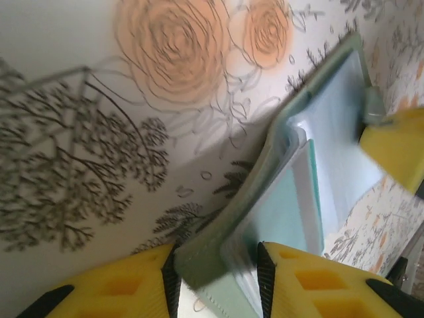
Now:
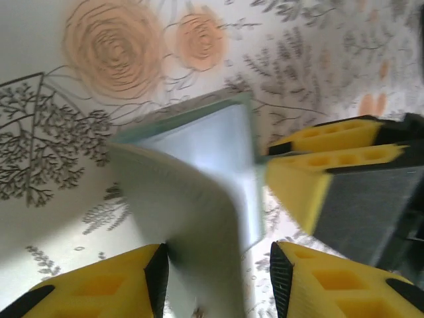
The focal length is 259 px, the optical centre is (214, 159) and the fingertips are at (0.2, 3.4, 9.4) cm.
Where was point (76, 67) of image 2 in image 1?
[128, 60]
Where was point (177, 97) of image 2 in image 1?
[239, 100]
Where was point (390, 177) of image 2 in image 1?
out of view
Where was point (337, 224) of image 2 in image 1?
out of view
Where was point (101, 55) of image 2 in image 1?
[159, 44]
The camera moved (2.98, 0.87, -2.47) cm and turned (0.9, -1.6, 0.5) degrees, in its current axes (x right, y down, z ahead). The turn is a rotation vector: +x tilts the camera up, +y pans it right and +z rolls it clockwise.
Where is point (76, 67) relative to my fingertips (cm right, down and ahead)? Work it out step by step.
Match in image 1: (128, 60)
Lens distortion: small
With the camera's turn undone = (128, 60) rotated by (-0.9, 1.6, -0.5) degrees = (136, 66)
Shift in x = 136 - 76 = 60 px
Pixels from centre = 136 - 214 = -78 px
Depth = (focal length · move right - pixels from centre · move ahead) / shift = (259 · 2.98 - (-78) · (-2.47)) / 60 = (771.82 - 192.66) / 60 = 579.16 / 60 = 9.7 cm
Right of the camera = (x - centre x) · depth / focal length = (76 - 214) · 9.7 / 259 = -5.2 cm
Down from the camera = (y - centre y) · depth / focal length = (67 - 159) · 9.7 / 259 = -3.4 cm
From the fingertips = (right, down, depth) - fingertips = (-5.2, -3.4, 9.7) - (0.2, 3.4, 9.4) = (-5.4, -6.8, 0.3) cm
Between the fingers? no
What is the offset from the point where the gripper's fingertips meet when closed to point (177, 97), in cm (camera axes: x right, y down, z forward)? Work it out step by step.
Match in image 1: (239, 100)
Lens distortion: small
With the camera's turn undone = (239, 100) rotated by (-0.9, 1.6, -0.5) degrees = (246, 104)
Shift in x = 246 - 177 = 69 px
Pixels from centre = 246 - 214 = 32 px
Depth = (focal length · move right - pixels from centre · move ahead) / shift = (259 · 2.98 - 32 · (-2.47)) / 69 = (771.82 - (-79.04)) / 69 = 850.86 / 69 = 12.3 cm
Right of the camera = (x - centre x) · depth / focal length = (177 - 214) · 12.3 / 259 = -1.8 cm
Down from the camera = (y - centre y) · depth / focal length = (97 - 159) · 12.3 / 259 = -2.9 cm
From the fingertips = (right, down, depth) - fingertips = (-1.8, -2.9, 12.3) - (0.2, 3.4, 9.4) = (-2.0, -6.3, 2.9) cm
Between the fingers? no
